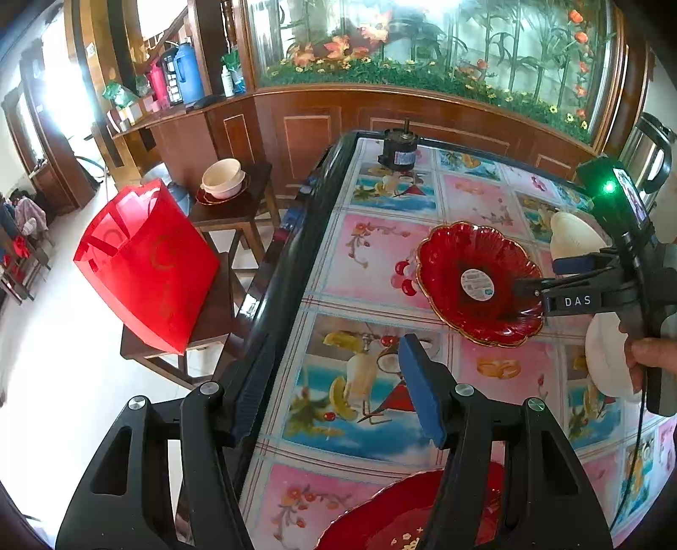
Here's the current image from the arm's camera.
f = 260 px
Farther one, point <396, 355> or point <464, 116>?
point <464, 116>
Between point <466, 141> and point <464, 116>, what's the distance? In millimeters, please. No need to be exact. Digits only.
127
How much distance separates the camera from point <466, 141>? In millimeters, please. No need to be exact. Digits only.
961
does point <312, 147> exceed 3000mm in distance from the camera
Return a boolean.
false
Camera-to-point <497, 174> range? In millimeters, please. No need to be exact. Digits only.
405
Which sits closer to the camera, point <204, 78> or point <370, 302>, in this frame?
point <370, 302>
